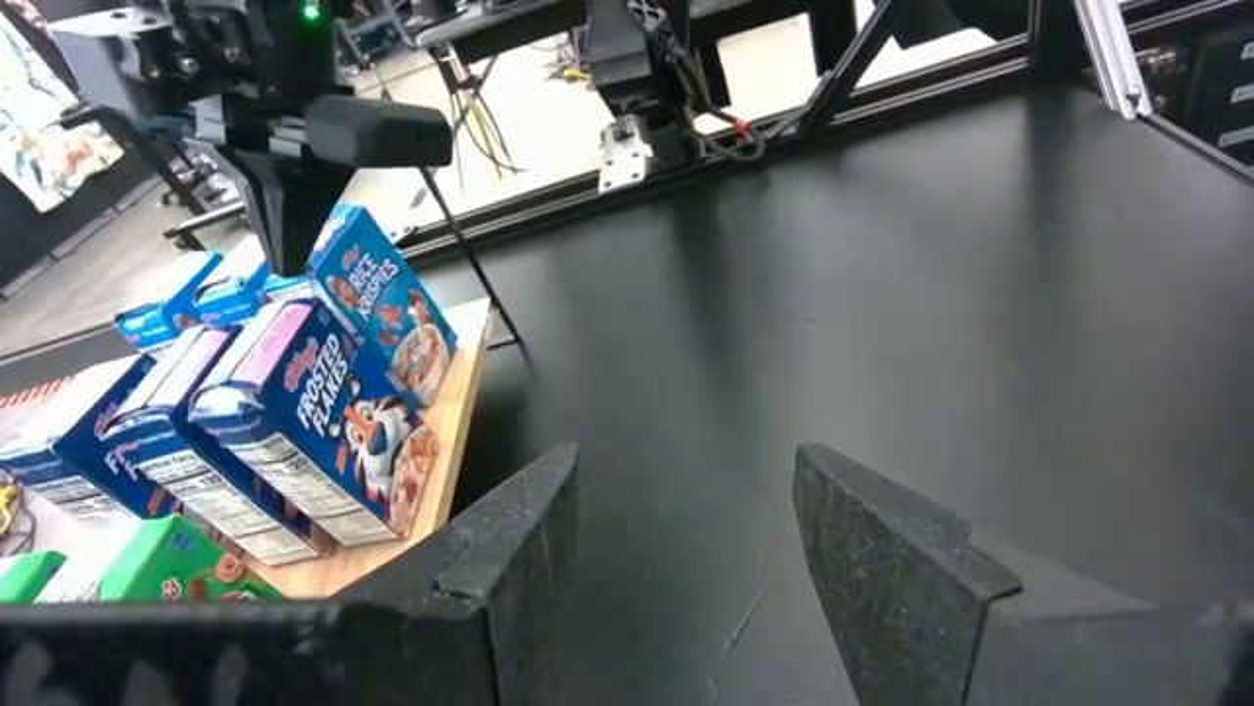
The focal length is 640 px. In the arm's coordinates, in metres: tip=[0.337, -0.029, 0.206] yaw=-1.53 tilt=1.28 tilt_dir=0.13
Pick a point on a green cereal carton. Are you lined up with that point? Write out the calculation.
Green cereal carton: pixel (36, 561)
Going straight down, the gripper lands: below the picture
Gap right in the picture ≈ -0.252 m
Gap up in the picture ≈ 0.062 m
Picture right, in the arm's axes = (cos(yaw), sin(yaw)) = (cos(-1.53), sin(-1.53)) = (0.041, -0.999)
Picture up, in the arm's axes = (-sin(yaw), cos(yaw)) = (0.999, 0.041)
Move = gap right * picture right + gap up * picture up = -0.252 * (0.041, -0.999) + 0.062 * (0.999, 0.041) = (0.052, 0.254) m
Goal = tip + move = (0.337, -0.029) + (0.052, 0.254) = (0.389, 0.225) m
Distance to move = sqrt(0.052^2 + 0.254^2) = 0.259 m
Lined up (within 0.02 m)? 0.259 >= 0.02, so no
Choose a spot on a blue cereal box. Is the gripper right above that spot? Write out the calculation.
Blue cereal box: pixel (298, 403)
Going straight down, the gripper lands: below the picture
Gap right in the picture ≈ -0.187 m
Gap up in the picture ≈ 0.142 m
Picture right, in the arm's axes = (cos(yaw), sin(yaw)) = (cos(-1.53), sin(-1.53)) = (0.041, -0.999)
Picture up, in the arm's axes = (-sin(yaw), cos(yaw)) = (0.999, 0.041)
Move = gap right * picture right + gap up * picture up = -0.187 * (0.041, -0.999) + 0.142 * (0.999, 0.041) = (0.134, 0.193) m
Goal = tip + move = (0.337, -0.029) + (0.134, 0.193) = (0.471, 0.164) m
Distance to move = sqrt(0.134^2 + 0.193^2) = 0.235 m
Lined up (within 0.02 m)? 0.235 >= 0.02, so no
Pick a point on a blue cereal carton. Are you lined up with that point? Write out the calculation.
Blue cereal carton: pixel (367, 285)
Going straight down, the gripper lands: below the picture
Gap right in the picture ≈ -0.201 m
Gap up in the picture ≈ 0.264 m
Picture right, in the arm's axes = (cos(yaw), sin(yaw)) = (cos(-1.53), sin(-1.53)) = (0.041, -0.999)
Picture up, in the arm's axes = (-sin(yaw), cos(yaw)) = (0.999, 0.041)
Move = gap right * picture right + gap up * picture up = -0.201 * (0.041, -0.999) + 0.264 * (0.999, 0.041) = (0.255, 0.212) m
Goal = tip + move = (0.337, -0.029) + (0.255, 0.212) = (0.592, 0.183) m
Distance to move = sqrt(0.255^2 + 0.212^2) = 0.332 m
Lined up (within 0.02 m)? 0.332 >= 0.02, so no
